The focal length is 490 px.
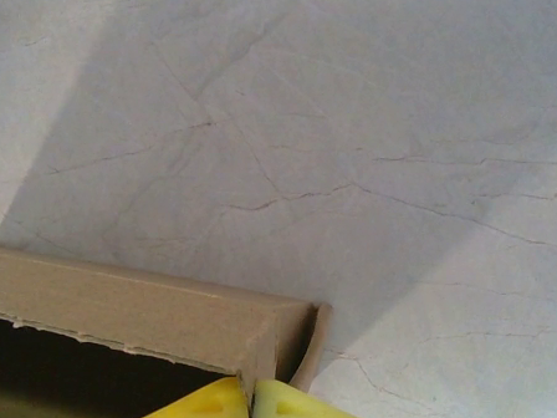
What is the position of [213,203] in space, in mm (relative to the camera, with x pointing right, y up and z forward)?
(-35, 3, 260)

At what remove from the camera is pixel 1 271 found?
11.6 centimetres

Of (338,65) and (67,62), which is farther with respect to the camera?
(67,62)

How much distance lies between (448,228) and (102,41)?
21.4 cm

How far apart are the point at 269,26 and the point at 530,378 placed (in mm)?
213

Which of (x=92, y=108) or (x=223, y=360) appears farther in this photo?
(x=92, y=108)

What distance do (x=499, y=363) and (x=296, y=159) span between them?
0.136 metres

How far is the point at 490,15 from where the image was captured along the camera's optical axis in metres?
0.241

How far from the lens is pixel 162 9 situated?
0.890 ft

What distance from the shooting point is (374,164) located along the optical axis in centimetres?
24.6

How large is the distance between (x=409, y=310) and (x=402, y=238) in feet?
0.115

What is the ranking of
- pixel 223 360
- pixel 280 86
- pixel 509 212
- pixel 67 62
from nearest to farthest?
pixel 223 360 < pixel 509 212 < pixel 280 86 < pixel 67 62

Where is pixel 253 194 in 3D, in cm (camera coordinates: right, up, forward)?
(-1.4, 0.7, 25.6)

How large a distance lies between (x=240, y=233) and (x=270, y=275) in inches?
1.06

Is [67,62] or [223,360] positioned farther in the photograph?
[67,62]

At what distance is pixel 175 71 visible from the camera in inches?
10.54

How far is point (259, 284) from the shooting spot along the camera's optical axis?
25.3 centimetres

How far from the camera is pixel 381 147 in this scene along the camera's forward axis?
0.808 ft

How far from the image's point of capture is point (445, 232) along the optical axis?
0.783 ft

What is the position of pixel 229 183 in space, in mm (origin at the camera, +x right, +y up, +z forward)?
(-26, 13, 259)

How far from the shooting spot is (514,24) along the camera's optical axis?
0.783 feet

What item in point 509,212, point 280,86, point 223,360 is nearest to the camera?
point 223,360

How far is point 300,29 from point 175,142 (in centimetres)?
8.8
